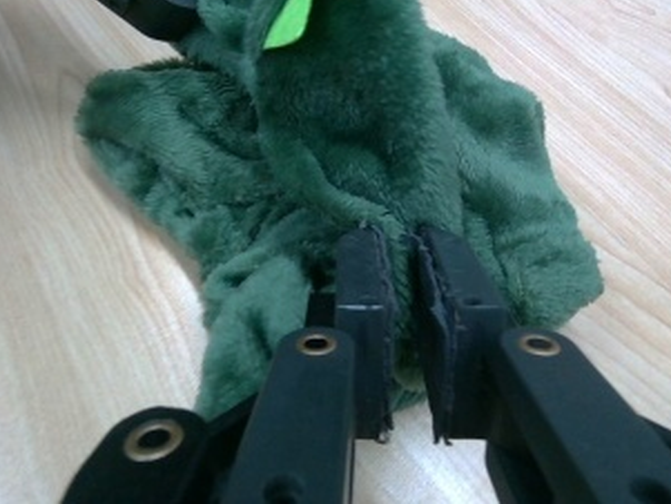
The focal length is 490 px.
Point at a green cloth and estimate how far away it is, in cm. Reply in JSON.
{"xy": [273, 148], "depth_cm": 11.9}
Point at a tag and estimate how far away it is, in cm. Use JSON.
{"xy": [288, 25], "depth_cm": 10.7}
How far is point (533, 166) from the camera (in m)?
0.131
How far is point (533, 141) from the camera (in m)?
0.132
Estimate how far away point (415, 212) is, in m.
0.104
